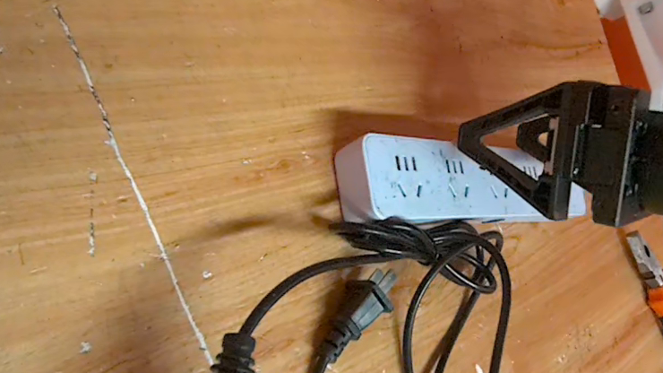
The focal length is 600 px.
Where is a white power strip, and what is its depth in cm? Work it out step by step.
Position in the image: (407, 178)
Edges: (439, 220), (441, 140)
Apparent span = √((441 − 439)² + (220 − 140)²) = 80 px
Actual span ≈ 4.5 cm
Distance from the camera = focal length × actual span ÷ apparent span = 600 × 4.5 ÷ 80 = 33.8 cm
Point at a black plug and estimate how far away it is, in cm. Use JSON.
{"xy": [365, 305], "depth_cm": 29.9}
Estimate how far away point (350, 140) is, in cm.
34.2
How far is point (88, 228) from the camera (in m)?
0.229
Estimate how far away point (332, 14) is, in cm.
35.7
